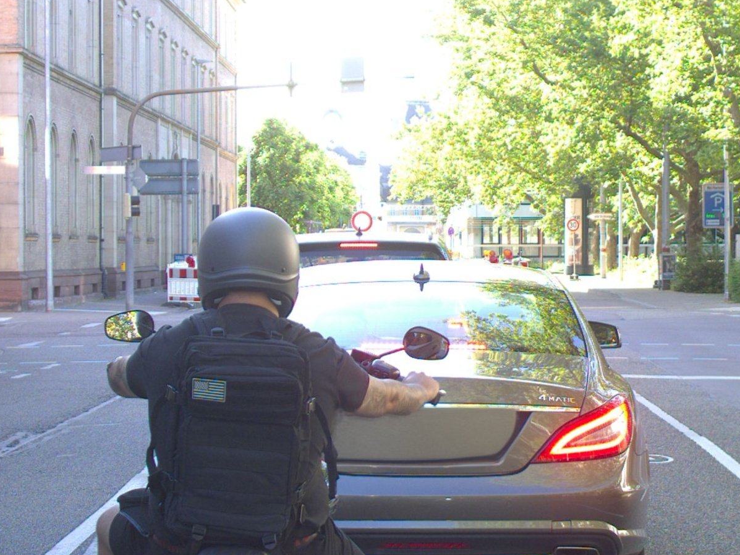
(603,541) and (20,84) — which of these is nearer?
(603,541)

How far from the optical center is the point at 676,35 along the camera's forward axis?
58147mm

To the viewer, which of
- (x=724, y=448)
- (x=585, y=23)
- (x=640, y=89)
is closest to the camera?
(x=724, y=448)

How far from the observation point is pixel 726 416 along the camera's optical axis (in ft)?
62.8

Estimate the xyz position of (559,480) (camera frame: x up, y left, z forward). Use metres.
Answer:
(-0.76, -0.71, 7.92)

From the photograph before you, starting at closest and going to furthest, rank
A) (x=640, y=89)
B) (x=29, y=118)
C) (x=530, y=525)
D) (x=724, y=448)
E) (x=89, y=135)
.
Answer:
(x=530, y=525) < (x=724, y=448) < (x=29, y=118) < (x=89, y=135) < (x=640, y=89)

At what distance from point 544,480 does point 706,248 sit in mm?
65085

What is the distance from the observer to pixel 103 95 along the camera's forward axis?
5796cm

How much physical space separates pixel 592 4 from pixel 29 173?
2715cm

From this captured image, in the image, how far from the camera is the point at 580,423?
800cm

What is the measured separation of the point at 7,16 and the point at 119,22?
12137mm

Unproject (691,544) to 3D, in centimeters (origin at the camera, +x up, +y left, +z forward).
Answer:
(-136, -165, 1083)

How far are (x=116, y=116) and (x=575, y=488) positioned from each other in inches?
2102

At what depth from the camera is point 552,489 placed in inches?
309

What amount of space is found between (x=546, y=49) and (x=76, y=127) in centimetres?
2548

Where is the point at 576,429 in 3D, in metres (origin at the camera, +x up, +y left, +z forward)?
(-0.57, -0.78, 7.98)

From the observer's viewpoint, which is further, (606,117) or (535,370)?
(606,117)

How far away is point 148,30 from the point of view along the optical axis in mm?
64441

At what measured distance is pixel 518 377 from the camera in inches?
315

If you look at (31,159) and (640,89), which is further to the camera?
(640,89)

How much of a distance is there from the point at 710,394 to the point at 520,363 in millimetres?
13892

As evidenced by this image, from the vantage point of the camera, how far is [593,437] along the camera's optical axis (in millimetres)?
8033

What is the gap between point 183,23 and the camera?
239ft
